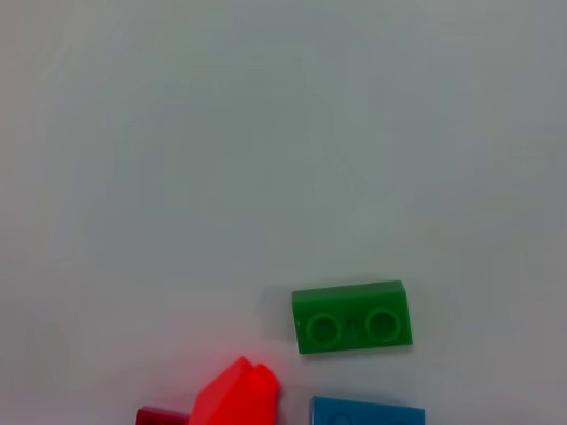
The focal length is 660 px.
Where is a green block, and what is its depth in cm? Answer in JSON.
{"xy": [356, 316], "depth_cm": 17.9}
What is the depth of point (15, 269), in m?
0.200
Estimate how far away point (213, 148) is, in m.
0.188
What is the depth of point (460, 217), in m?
0.183
